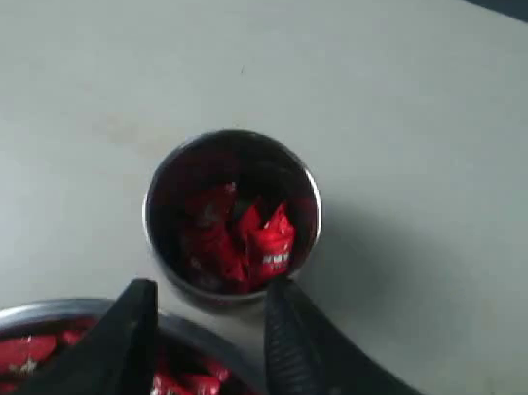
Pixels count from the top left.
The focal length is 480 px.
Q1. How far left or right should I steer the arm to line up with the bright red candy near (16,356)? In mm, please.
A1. Just about 84 mm left.

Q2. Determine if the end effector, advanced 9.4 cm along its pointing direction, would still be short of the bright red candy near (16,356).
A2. Nope.

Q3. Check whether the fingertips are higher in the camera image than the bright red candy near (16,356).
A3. Yep.

